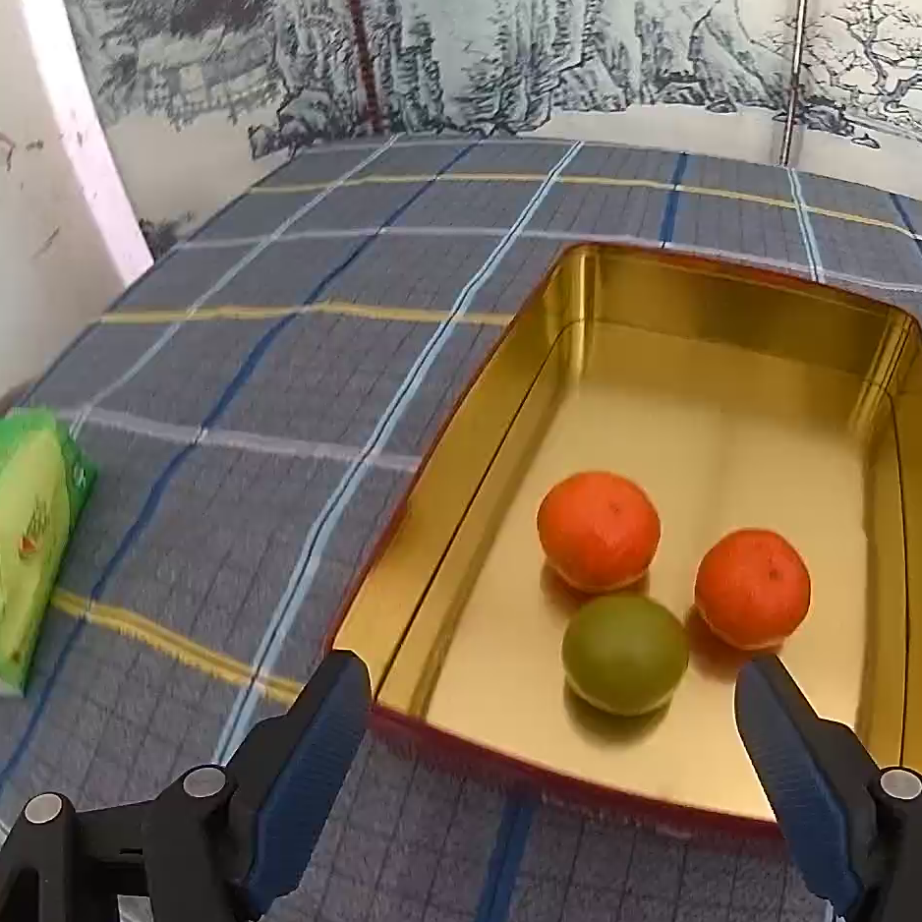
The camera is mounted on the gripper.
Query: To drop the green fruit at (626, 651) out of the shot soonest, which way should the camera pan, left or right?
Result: left
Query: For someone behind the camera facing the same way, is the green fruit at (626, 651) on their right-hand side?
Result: yes
